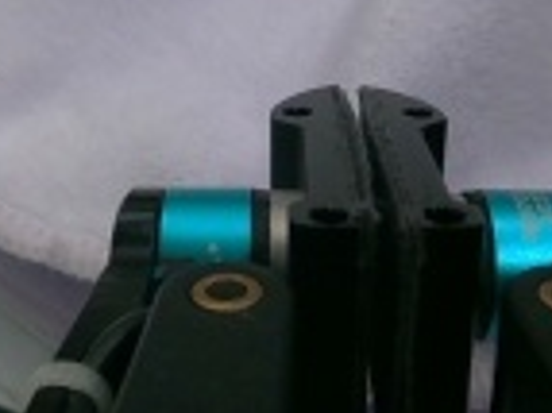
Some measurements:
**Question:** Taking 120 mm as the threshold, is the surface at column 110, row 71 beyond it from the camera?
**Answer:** Yes

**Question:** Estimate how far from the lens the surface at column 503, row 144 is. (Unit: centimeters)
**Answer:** About 17.1 cm

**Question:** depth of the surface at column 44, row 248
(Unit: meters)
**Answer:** About 0.129 m

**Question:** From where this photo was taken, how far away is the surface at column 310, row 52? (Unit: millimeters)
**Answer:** About 178 mm

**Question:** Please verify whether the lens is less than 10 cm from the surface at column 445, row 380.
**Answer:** Yes

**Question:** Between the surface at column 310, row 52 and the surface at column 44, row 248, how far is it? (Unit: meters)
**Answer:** About 0.076 m

